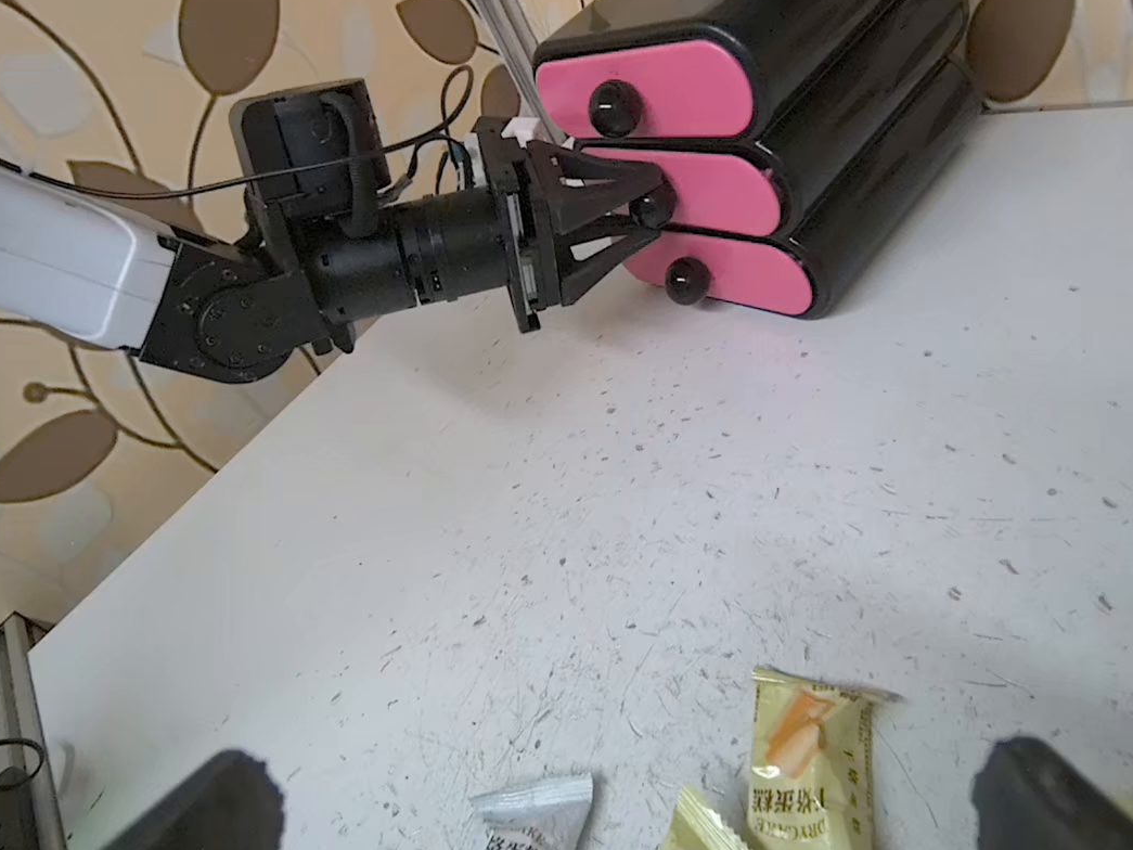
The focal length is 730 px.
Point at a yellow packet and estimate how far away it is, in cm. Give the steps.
Location: (808, 783)
Edges: (749, 785), (872, 782)
Size in the image = √((872 - 749)² + (785 - 782)²) = 123 px
Physical size ≈ 4.4 cm
Depth = focal length × physical size / size in the image = 730 × 4.4 / 123 = 26.1 cm
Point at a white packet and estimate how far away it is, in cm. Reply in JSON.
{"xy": [533, 819], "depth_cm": 31.0}
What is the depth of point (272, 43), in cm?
70.0
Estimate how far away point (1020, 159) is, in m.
0.48
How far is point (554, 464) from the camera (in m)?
0.47
